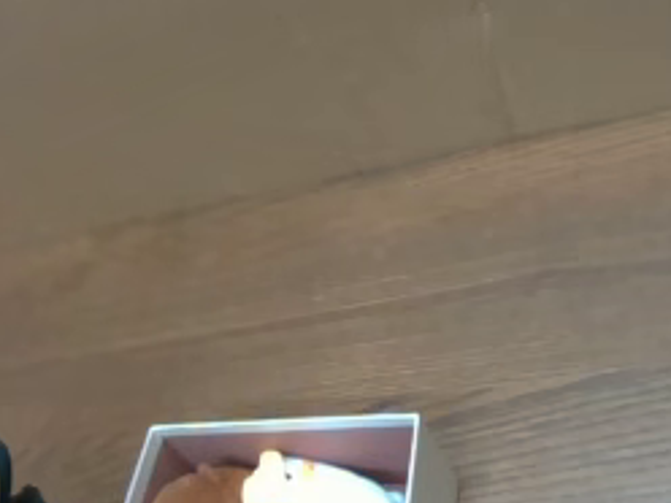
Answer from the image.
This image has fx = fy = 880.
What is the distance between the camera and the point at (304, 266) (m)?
around 0.774 m
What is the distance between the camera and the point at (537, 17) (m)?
around 0.681 m
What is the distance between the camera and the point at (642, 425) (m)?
around 0.553 m
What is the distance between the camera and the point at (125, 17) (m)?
around 0.726 m
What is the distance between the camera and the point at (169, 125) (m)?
around 0.809 m
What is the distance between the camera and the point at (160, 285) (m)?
around 0.830 m
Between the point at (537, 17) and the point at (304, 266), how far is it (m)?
around 0.281 m
